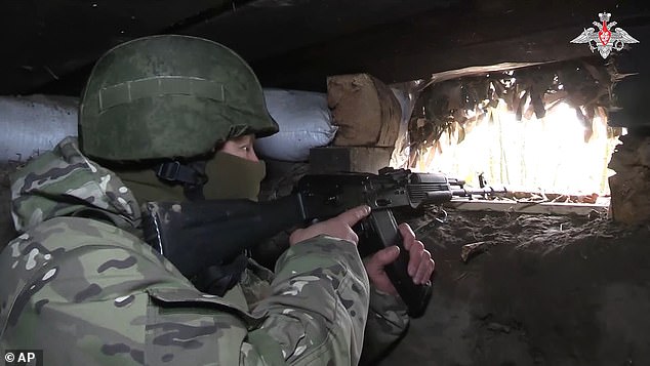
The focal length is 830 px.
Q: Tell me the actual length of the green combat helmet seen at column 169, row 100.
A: around 0.29 meters
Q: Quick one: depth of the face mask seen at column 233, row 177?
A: around 1.37 meters
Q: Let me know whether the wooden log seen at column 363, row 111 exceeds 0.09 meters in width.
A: yes
